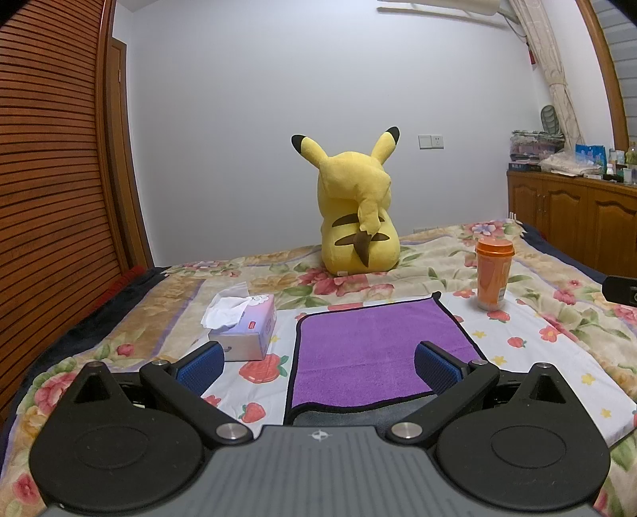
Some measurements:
[INFO] measured depth of the spot at pixel (454, 335) (inches): 18.4
[INFO] the spot at pixel (548, 166) range from camera (inches): 51.1
[INFO] the spot at pixel (351, 399)–the spot at pixel (143, 84) distance (inches): 89.1
[INFO] the spot at pixel (146, 189) range from camera (inches): 68.3
[INFO] excess range of the spot at pixel (143, 84) relative to the spot at pixel (320, 314) (inches): 33.8
[INFO] the spot at pixel (351, 399) depth (from camera) (inches): 14.4
[INFO] depth of the spot at pixel (122, 282) (inches): 31.8
